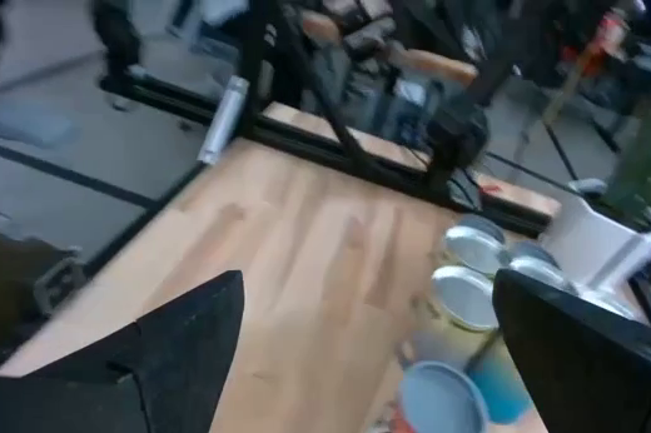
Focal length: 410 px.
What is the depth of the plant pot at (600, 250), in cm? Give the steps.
True size: about 14.2 cm
Edges: (563, 196), (637, 269)
Size in the image = sqrt((637 - 563)^2 + (269 - 196)^2) = 104 px
Depth = focal length * true size / size in the image = 410 * 14.2 / 104 = 56.0 cm
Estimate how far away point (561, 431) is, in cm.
8.1
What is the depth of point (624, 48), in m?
3.860
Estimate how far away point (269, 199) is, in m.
0.607
